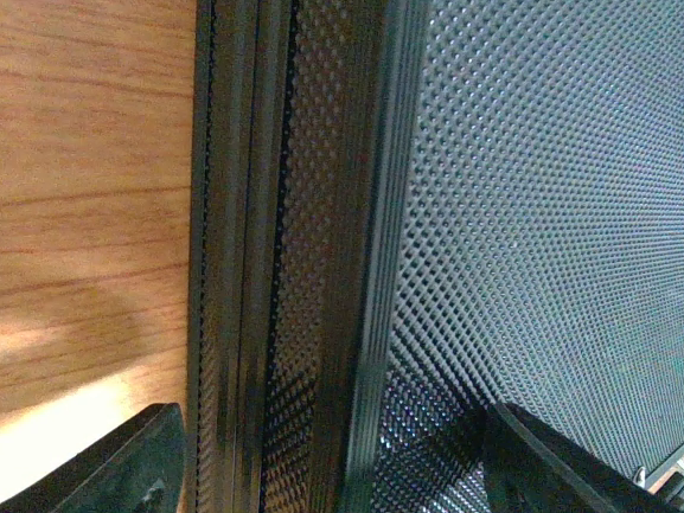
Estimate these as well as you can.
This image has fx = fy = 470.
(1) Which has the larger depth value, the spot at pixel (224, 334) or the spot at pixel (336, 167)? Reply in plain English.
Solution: Between the spot at pixel (336, 167) and the spot at pixel (224, 334), the one that lies farther from the camera is the spot at pixel (224, 334).
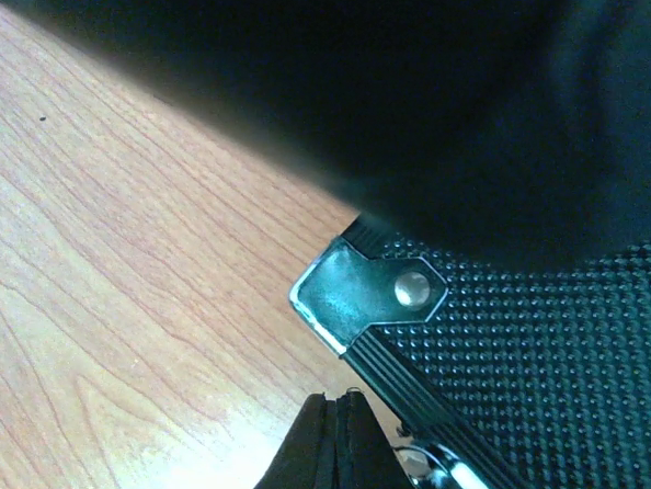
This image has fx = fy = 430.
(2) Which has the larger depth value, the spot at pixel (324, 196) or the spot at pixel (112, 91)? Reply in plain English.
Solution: Between the spot at pixel (112, 91) and the spot at pixel (324, 196), the one that lies farther from the camera is the spot at pixel (112, 91).
